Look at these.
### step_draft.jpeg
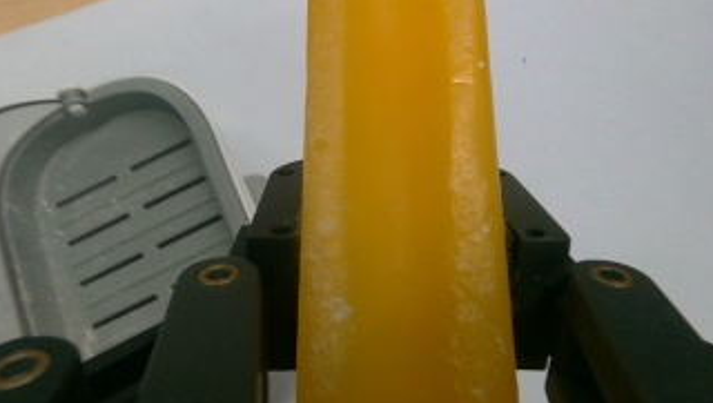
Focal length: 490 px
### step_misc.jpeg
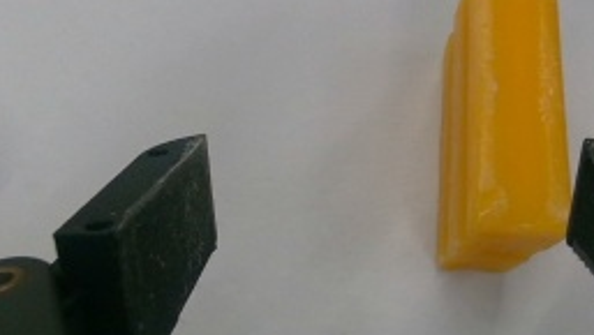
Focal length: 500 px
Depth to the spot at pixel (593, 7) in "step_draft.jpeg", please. 286 millimeters
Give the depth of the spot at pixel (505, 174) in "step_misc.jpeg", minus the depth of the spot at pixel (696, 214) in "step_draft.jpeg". -104 millimeters
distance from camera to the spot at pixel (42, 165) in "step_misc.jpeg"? 236 millimeters
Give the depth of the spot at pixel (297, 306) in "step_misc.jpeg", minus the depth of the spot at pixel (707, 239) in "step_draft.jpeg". -41 millimeters
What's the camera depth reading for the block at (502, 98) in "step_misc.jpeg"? 151 millimeters
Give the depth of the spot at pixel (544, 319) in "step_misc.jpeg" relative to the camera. 186 millimeters
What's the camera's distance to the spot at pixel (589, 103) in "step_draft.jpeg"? 261 millimeters
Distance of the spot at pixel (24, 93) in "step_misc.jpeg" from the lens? 252 millimeters
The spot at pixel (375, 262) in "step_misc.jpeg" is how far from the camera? 202 millimeters
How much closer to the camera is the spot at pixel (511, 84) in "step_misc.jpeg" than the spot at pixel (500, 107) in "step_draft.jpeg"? 100 millimeters
